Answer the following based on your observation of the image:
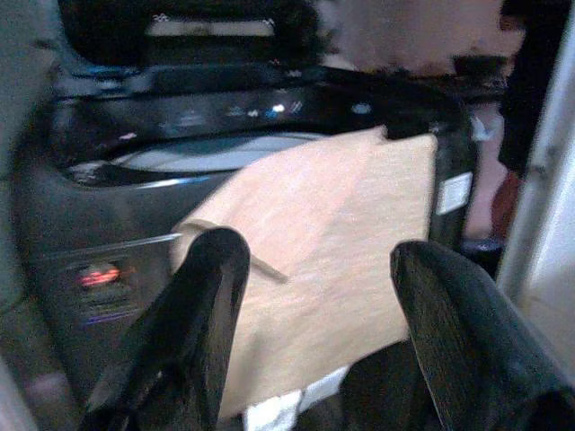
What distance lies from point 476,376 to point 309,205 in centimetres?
25.1

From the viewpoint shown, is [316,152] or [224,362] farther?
[316,152]

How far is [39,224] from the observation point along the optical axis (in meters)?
0.27

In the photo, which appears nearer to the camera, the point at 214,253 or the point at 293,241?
the point at 214,253

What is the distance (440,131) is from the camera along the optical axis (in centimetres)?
40.7

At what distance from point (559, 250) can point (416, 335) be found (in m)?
0.55

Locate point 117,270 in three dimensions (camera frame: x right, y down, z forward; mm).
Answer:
(-140, 45, 295)

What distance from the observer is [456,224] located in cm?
43.3

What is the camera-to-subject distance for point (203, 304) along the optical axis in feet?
0.22

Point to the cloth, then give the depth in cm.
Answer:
(333, 233), 33.7 cm

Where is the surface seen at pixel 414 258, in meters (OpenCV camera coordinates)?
(0.031, 0.011, 0.090)

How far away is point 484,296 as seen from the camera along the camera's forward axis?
6.8cm

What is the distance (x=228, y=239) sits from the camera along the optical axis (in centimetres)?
9.4

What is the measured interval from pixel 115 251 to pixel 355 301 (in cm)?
24.3

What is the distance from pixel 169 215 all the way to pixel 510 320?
26.0 cm

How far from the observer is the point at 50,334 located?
31.2 centimetres

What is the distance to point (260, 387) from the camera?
15.42 inches

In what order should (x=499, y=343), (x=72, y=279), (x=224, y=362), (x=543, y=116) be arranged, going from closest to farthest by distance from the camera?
(x=499, y=343) < (x=224, y=362) < (x=72, y=279) < (x=543, y=116)
